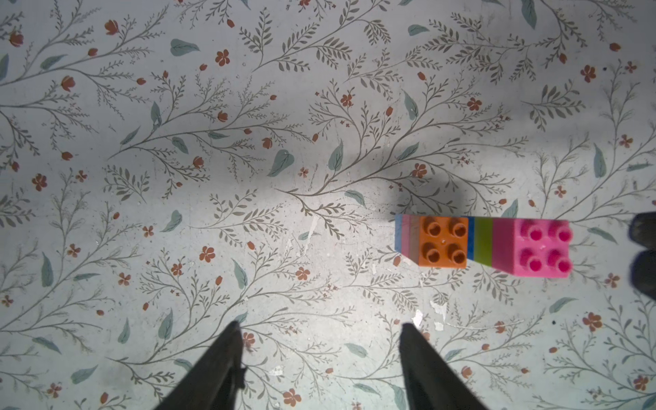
Operator: sideways and vertical correction to aim the gripper at the pink lego brick at 529,242?
Robot: Right by 12 centimeters, then up by 1 centimeter
Operator: Is the orange brick at 442,231 positioned to the left or right of the gripper in this frame?
Robot: Right
Operator: From the fingertips, how far forward (along the gripper axis) is the pink lego brick at 529,242?
Robot: 5 centimeters
Operator: How much farther forward along the gripper's axis is the orange brick at 442,231 than the fingertips?
Robot: 7 centimeters
